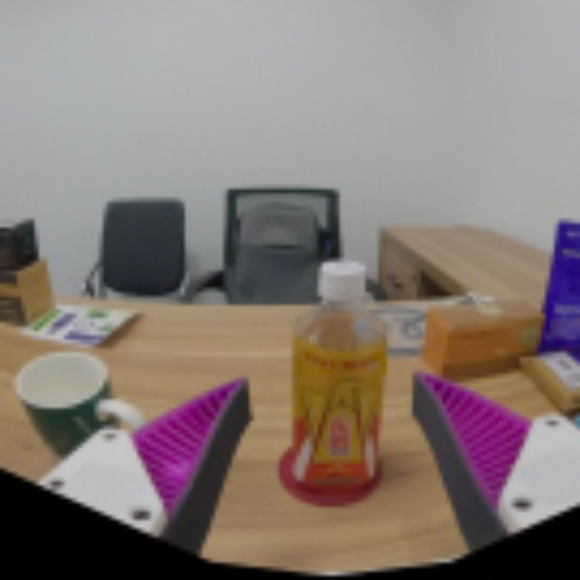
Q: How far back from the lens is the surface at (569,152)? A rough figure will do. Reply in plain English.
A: The surface at (569,152) sits about 984 millimetres away.
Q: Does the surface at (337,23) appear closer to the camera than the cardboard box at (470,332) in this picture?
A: No
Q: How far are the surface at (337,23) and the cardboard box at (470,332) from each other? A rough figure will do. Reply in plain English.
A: 1685 millimetres or so.
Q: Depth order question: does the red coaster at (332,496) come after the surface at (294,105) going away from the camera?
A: No
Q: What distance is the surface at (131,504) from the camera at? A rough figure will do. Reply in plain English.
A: Looks like 69 millimetres.
